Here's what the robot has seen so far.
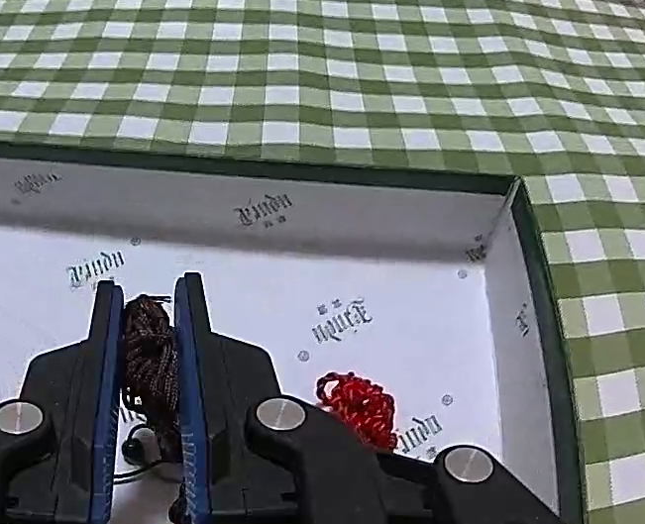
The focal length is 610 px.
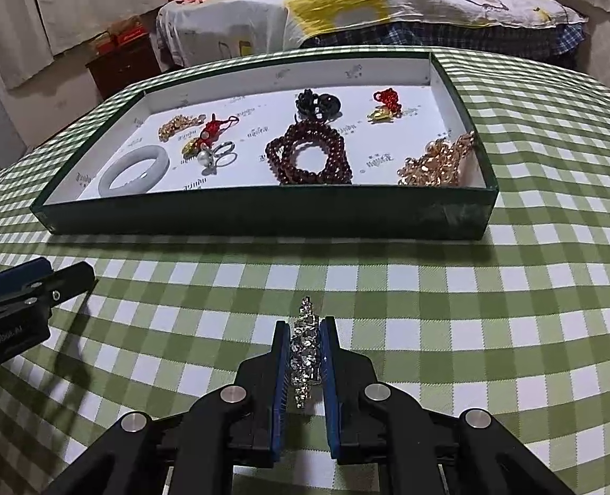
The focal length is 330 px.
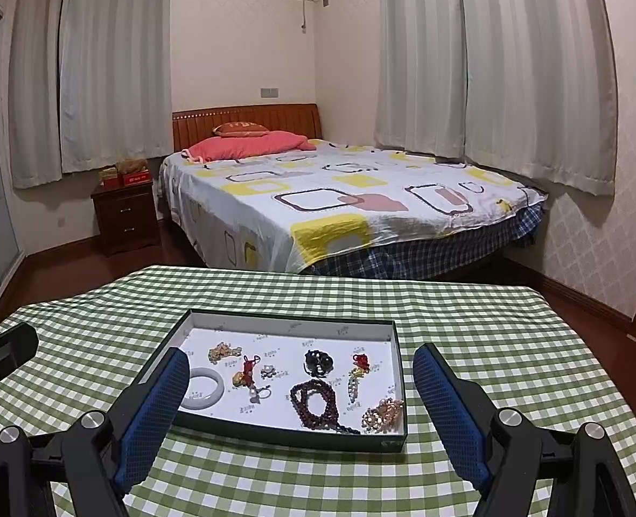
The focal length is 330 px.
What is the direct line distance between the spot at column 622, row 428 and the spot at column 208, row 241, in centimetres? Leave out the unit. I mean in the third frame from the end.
15.0
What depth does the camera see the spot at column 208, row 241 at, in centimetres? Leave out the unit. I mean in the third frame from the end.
19.2
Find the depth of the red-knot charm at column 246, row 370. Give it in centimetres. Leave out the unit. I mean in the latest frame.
42.6
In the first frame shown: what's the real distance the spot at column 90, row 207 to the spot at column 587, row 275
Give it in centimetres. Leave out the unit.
17.4
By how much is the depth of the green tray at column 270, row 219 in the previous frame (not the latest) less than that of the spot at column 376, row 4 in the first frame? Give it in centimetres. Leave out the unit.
15.7
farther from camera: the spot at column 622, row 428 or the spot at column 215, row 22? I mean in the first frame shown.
spot at column 215, row 22
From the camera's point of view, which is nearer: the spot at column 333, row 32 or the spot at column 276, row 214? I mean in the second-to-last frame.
spot at column 276, row 214
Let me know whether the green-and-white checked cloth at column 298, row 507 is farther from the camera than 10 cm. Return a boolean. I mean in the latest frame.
True
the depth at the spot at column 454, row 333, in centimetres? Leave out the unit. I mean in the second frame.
12.4
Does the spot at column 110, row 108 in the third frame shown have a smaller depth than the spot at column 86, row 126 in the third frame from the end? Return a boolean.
False
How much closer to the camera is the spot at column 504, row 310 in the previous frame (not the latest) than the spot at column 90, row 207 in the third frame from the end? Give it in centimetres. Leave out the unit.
5.8
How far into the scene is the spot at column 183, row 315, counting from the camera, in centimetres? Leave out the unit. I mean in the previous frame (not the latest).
15.3
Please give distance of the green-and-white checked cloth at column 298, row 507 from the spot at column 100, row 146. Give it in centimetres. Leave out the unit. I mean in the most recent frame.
257.8
